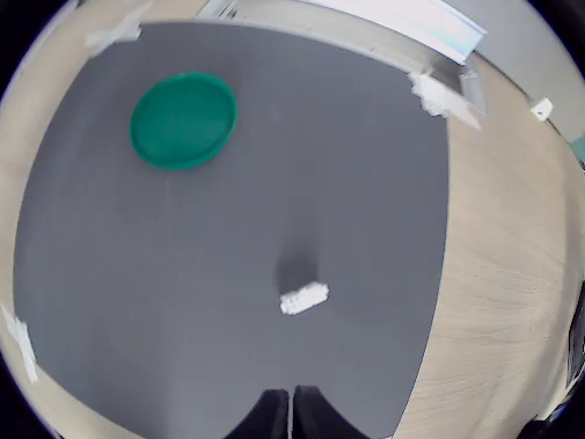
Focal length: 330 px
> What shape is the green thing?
The green thing is round.
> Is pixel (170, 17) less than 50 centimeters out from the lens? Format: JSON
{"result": true}
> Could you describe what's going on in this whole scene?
A dark grey sheet is taped down on a light wooden surface, with a round green item and a small white object resting on it. The dark tips of a gripper show at the bottom edge. Part of a pale, shiny object is visible along the top.
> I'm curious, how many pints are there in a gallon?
There are eight pints in a gallon.
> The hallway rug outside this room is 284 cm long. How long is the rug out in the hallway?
284 cm
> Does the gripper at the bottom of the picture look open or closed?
It looks closed
